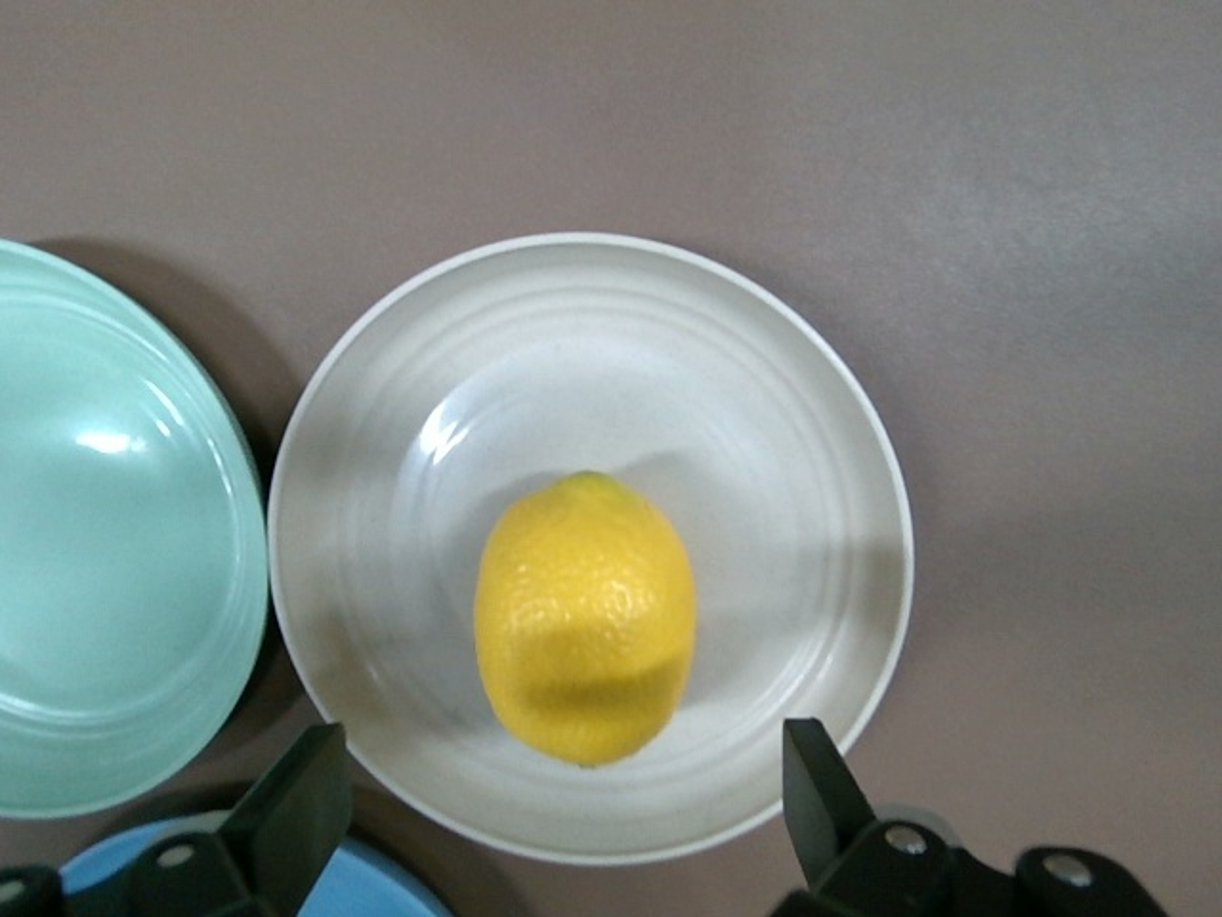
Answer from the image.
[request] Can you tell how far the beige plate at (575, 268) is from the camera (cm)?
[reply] 21.7 cm
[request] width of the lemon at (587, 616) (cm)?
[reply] 5.9 cm
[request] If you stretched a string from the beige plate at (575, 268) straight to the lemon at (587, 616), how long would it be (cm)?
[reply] 10.1 cm
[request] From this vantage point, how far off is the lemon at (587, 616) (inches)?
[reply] 7.3 in
